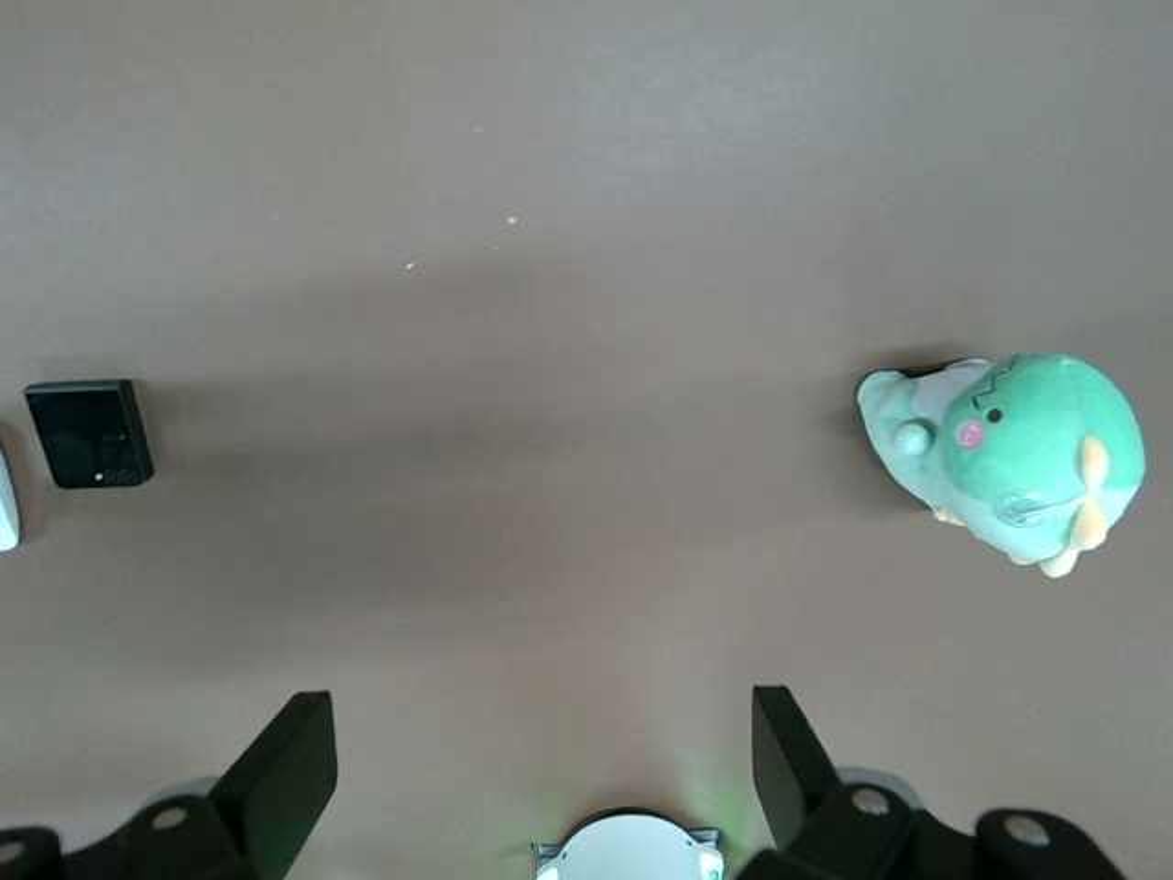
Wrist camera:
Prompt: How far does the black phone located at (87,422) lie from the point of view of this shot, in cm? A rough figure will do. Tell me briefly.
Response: The distance from the camera to the black phone located at (87,422) is 53 centimetres.

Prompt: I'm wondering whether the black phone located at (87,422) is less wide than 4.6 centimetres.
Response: No

